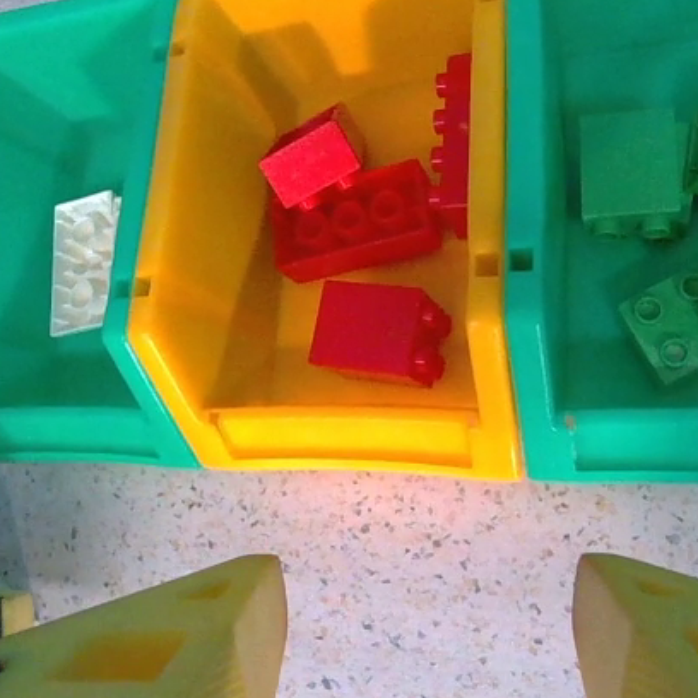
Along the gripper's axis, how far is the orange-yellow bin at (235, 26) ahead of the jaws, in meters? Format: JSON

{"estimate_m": 0.213}

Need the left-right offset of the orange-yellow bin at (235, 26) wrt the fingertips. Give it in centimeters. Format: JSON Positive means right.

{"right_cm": -7.2}

